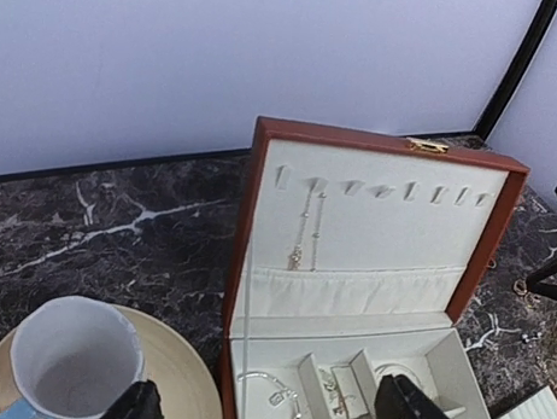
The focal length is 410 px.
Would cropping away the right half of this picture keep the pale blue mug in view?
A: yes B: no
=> A
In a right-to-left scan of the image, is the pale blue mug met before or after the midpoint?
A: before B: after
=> B
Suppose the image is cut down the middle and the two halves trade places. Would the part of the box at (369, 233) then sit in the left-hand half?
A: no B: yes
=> B
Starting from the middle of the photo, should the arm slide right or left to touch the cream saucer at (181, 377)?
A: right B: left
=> B
